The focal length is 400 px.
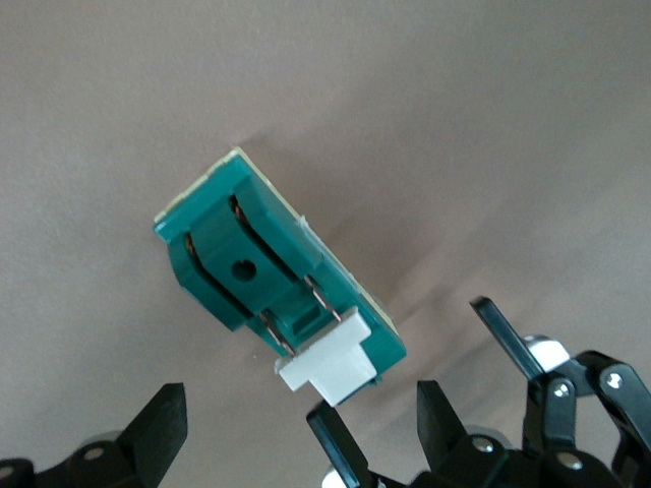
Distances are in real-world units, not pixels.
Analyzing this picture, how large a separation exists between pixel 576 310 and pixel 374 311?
0.442 feet

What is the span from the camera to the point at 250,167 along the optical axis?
0.498 ft

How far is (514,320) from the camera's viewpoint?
0.743 feet

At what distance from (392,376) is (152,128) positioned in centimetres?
17.6

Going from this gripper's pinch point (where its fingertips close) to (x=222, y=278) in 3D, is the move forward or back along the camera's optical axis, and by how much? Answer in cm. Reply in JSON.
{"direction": "back", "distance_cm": 2.7}

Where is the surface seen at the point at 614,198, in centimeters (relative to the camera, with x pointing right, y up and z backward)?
(15.4, 2.5, -20.9)

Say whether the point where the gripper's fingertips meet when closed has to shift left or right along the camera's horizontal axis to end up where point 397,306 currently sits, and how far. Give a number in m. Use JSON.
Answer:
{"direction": "right", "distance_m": 0.047}

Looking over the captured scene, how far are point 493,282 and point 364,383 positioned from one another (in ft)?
0.327

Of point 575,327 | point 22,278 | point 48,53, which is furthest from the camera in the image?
point 575,327

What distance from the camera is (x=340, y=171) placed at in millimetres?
177

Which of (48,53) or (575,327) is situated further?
(575,327)

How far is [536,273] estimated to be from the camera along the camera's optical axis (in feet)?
0.712

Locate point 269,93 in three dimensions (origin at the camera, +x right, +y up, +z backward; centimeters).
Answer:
(-2.4, 6.2, -15.9)

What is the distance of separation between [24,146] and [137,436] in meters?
0.118

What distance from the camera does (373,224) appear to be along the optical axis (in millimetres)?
189

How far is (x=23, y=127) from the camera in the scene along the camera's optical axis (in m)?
0.148

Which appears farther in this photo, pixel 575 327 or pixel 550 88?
pixel 575 327

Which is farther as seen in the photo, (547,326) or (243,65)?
(547,326)

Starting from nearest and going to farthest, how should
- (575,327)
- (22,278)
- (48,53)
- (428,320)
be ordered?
(48,53) → (22,278) → (428,320) → (575,327)

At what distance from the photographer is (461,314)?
0.218 metres

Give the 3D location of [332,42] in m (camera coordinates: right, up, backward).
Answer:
(0.002, 0.082, -0.157)

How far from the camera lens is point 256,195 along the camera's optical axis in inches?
5.46

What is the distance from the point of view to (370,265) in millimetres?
197

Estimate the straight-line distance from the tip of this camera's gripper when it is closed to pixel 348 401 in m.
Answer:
0.073

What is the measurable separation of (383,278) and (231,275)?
0.089m

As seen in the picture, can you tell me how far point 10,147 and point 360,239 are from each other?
148mm

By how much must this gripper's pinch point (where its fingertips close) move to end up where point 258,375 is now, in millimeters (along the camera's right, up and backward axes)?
(-26, -9, -44)
